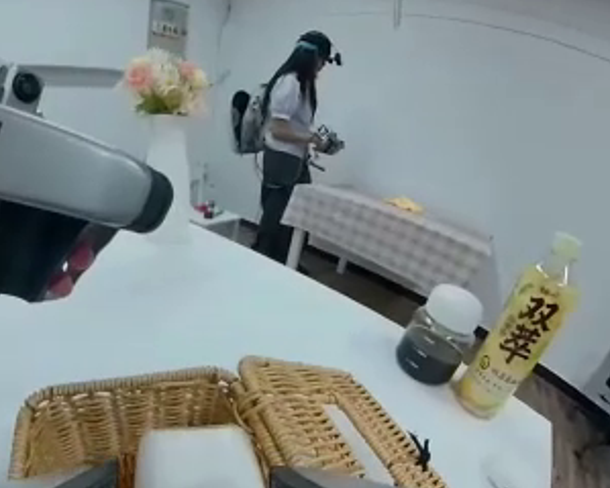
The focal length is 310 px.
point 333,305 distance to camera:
47.8cm
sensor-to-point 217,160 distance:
331.2cm
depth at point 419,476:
16.8cm
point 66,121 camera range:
194.8cm
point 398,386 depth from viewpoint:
33.8cm
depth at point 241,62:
297.4cm
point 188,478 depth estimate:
9.0cm
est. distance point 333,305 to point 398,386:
16.7cm
